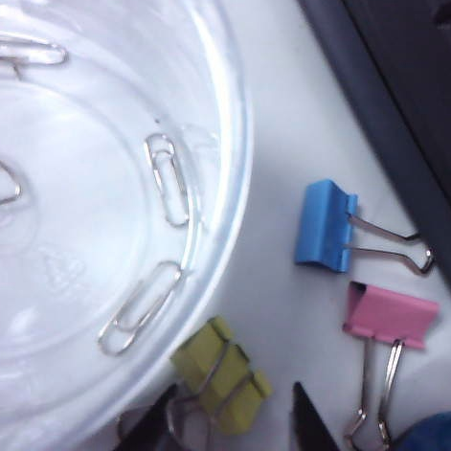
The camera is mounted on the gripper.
**Hey, is the yellow clip near x=220, y=375 within 3.9 centimetres of your fingertips right now? (yes/no)**
Yes

**Can you confirm the jaws are lined up with the pink clip near x=391, y=318 to within 3 centimetres? (yes/no)**
No

**Where do I need to move, side to side and up and down, to be pointing at the blue clip near x=326, y=236? Give it in centimeters.**
2.1 centimetres to the right, 1.1 centimetres up

**distance camera the pink clip near x=391, y=318
Give it in centimeters.**
Around 13.2 centimetres

